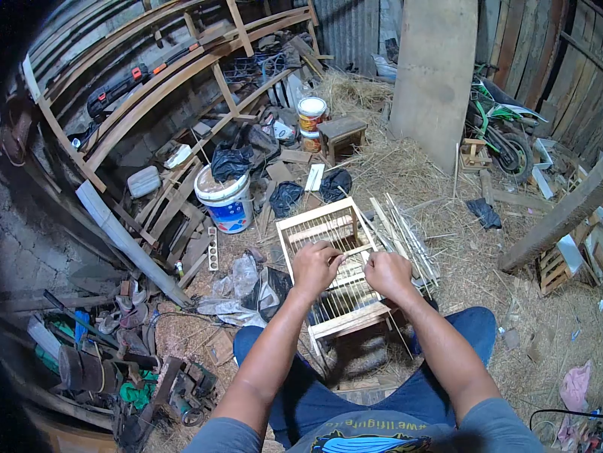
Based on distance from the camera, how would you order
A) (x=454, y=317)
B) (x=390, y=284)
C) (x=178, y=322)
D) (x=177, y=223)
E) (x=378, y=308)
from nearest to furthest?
(x=390, y=284) → (x=378, y=308) → (x=454, y=317) → (x=178, y=322) → (x=177, y=223)

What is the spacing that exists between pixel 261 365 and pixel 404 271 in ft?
1.085

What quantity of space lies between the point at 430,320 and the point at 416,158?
1188mm

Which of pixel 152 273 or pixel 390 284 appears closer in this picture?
pixel 390 284

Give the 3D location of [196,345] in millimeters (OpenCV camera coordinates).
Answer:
(-529, 558, 937)

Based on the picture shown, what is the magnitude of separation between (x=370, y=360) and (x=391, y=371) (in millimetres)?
110

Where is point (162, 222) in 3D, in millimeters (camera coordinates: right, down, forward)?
(-769, -27, 1114)

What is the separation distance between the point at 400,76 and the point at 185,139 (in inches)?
64.79

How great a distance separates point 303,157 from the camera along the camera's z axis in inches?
62.89

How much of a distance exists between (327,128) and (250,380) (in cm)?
134.6

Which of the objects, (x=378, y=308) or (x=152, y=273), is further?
(x=152, y=273)

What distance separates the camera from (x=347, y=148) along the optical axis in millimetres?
1487

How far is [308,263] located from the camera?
47.0cm

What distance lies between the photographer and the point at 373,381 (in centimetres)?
79.1

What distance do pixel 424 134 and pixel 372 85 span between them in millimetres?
759

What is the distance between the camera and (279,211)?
1.349m

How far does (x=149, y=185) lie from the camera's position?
975 millimetres

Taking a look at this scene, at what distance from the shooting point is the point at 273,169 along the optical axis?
60.60 inches

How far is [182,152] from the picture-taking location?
1.103 metres

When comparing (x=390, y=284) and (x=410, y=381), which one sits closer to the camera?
(x=390, y=284)

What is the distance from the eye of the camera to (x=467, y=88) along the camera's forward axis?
0.931 m

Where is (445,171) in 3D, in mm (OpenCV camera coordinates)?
(936, -377, 1292)

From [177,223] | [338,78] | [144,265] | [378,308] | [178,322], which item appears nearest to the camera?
[378,308]
